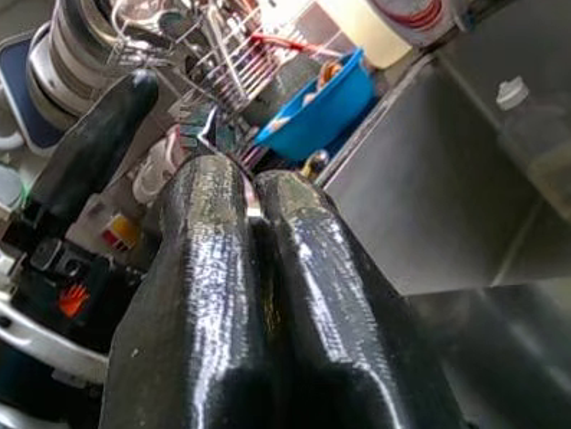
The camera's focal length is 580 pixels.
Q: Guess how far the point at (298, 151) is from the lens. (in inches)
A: About 26 inches
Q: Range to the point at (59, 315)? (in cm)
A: About 21 centimetres
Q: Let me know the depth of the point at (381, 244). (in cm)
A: About 57 centimetres
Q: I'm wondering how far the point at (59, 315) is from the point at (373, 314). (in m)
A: About 0.17 metres
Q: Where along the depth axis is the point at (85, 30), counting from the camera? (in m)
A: About 0.81 metres
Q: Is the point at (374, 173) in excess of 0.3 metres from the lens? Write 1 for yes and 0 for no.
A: 1
